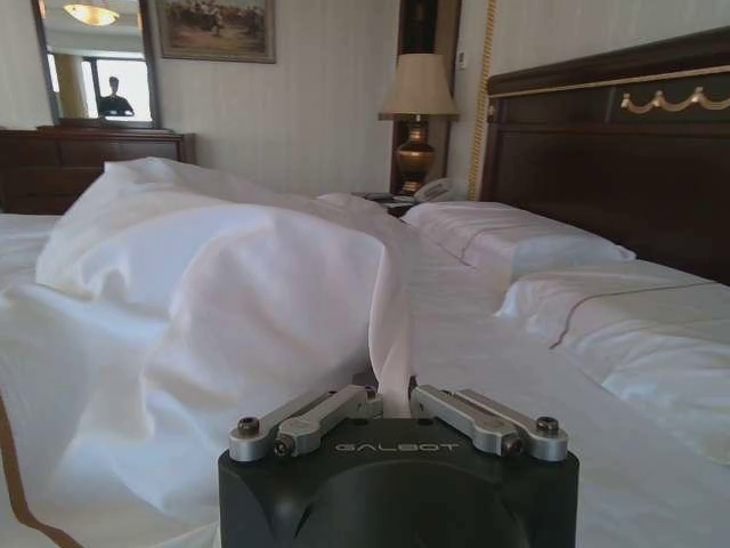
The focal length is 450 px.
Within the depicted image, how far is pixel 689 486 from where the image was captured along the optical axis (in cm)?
51.3

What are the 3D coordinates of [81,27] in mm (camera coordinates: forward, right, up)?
(2965, -1846, 1669)

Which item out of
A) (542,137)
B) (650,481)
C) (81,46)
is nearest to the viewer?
(650,481)

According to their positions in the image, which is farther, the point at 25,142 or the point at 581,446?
the point at 25,142

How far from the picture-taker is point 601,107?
132.5 cm

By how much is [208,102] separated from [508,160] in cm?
240.1

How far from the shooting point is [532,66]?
173.6 cm

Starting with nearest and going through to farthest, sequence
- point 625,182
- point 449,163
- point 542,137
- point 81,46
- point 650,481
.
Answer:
point 650,481
point 625,182
point 542,137
point 449,163
point 81,46

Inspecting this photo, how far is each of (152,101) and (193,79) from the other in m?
0.33

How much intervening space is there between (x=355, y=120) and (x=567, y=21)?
2197 mm

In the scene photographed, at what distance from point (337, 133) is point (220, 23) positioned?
1.12 meters

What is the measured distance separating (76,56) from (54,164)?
81.9cm

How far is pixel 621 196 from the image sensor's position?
4.194ft

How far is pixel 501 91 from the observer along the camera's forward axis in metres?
1.83

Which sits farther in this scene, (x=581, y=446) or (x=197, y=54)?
(x=197, y=54)

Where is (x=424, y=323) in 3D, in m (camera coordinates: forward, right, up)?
(0.940, 0.141, -0.098)

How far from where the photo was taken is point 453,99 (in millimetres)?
2445

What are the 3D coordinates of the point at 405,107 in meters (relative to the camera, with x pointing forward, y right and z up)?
(2.244, 0.241, 0.854)

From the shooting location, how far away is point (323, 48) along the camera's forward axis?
3339mm

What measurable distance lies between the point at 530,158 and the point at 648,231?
623 mm

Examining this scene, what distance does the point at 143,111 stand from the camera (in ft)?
10.51

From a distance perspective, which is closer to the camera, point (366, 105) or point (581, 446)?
point (581, 446)

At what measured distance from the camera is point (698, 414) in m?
0.58
